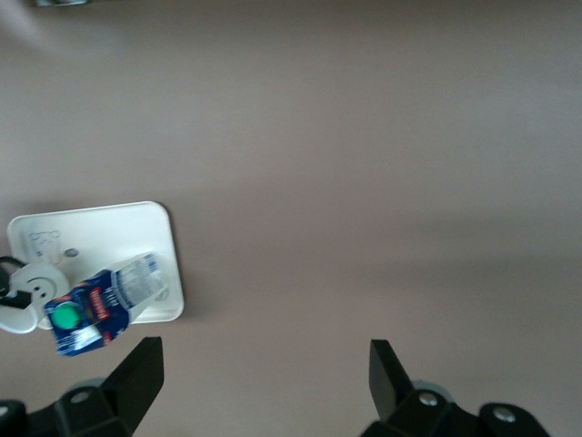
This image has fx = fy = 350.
<question>what depth is pixel x=180, y=117 at
(in centimetres) Format: JSON</question>
<answer>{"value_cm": 58.0}</answer>
<question>What is the distance between the camera and pixel x=285, y=296? (in centimetres) Format: JSON</question>
<answer>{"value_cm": 61.8}</answer>
<question>Please tell me the depth of pixel x=516, y=300 as seen from the camera. (in centimetres) Format: JSON</question>
<answer>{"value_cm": 57.9}</answer>
<question>Not the pixel distance, the real one: how far is pixel x=180, y=117 from pixel x=516, y=300? (in centimetres) Format: JSON</question>
<answer>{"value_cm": 63.4}</answer>
<question>Along the viewing direction, how far away is pixel x=200, y=72? (in centimetres) Format: JSON</question>
<answer>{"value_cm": 56.4}</answer>
<question>How far off is pixel x=339, y=308 from whoever took this picture? (in centimetres) Format: JSON</question>
<answer>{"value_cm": 61.2}</answer>
<question>At what distance from the camera does pixel x=386, y=334 appear? (in centimetres) Format: JSON</question>
<answer>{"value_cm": 61.2}</answer>
